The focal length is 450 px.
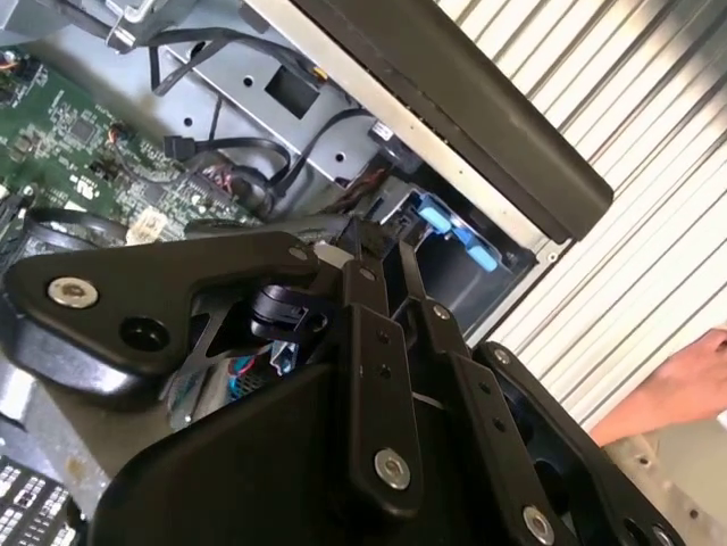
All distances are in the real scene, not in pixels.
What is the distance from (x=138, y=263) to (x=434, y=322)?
7.1 centimetres

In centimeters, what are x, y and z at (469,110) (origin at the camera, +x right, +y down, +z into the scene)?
(4.4, -6.5, 18.1)

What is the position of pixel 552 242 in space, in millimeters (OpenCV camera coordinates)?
(88, -13, 206)

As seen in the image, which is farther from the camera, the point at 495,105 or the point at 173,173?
the point at 173,173

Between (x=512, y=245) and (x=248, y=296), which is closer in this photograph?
(x=248, y=296)

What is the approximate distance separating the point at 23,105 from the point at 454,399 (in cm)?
34.0

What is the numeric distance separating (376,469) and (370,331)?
3.3 centimetres

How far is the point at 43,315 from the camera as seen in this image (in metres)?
0.061

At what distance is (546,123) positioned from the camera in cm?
19.3

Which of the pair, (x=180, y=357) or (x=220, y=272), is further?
(x=220, y=272)

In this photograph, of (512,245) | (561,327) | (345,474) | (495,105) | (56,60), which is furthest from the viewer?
(561,327)

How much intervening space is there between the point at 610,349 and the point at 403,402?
1.425 ft

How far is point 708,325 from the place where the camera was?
443 mm

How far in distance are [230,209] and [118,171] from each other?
79mm

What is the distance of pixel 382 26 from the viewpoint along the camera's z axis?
16.7 cm

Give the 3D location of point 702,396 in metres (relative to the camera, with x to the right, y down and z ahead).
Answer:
(0.421, 0.154, 0.550)

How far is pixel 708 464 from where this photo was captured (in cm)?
68.9

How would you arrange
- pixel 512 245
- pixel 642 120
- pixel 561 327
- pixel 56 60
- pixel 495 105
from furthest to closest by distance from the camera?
pixel 561 327 → pixel 642 120 → pixel 56 60 → pixel 512 245 → pixel 495 105

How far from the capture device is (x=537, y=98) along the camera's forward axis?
34.8cm

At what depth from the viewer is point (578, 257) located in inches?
15.75

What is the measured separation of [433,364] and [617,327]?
40.1cm

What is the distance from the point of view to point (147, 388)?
65 millimetres

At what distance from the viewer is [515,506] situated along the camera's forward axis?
66 mm
